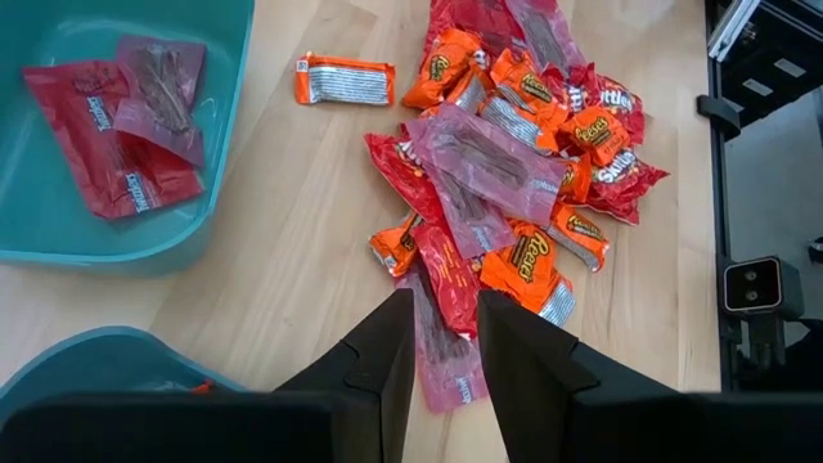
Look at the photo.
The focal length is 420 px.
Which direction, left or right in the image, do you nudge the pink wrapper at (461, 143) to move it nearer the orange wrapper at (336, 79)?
left
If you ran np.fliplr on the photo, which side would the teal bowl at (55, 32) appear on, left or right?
right
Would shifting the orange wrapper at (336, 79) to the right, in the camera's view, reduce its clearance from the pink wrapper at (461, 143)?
yes
